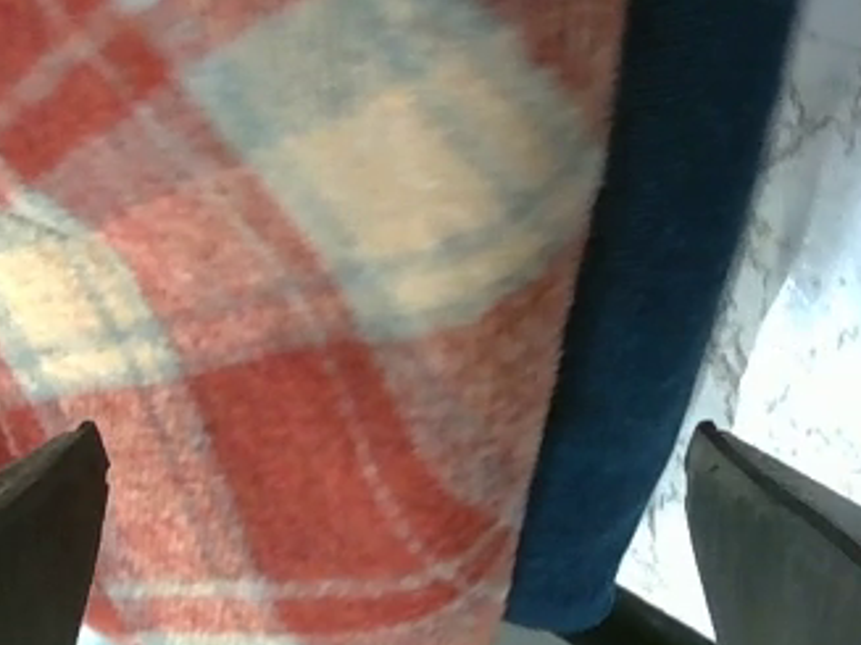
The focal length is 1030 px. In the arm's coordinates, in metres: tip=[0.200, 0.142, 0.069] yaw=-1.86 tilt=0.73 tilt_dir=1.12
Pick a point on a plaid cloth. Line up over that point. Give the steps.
Plaid cloth: pixel (122, 53)
Spot straight below the gripper: (404, 446)
Gap right in the picture ≈ -0.047 m
Gap up in the picture ≈ 0.047 m
Picture right, in the arm's axes = (cos(yaw), sin(yaw)) = (cos(-1.86), sin(-1.86)) = (-0.285, -0.958)
Picture up, in the arm's axes = (-sin(yaw), cos(yaw)) = (0.958, -0.285)
Move = gap right × picture right + gap up × picture up = -0.047 × (-0.285, -0.958) + 0.047 × (0.958, -0.285) = (0.058, 0.032) m
Target = tip + move = (0.200, 0.142) + (0.058, 0.032) = (0.258, 0.174) m
Length of the move = √(0.058² + 0.032²) = 0.066 m
Lined up to begin with (within 0.02 m)? 0.066 ≥ 0.02, so no
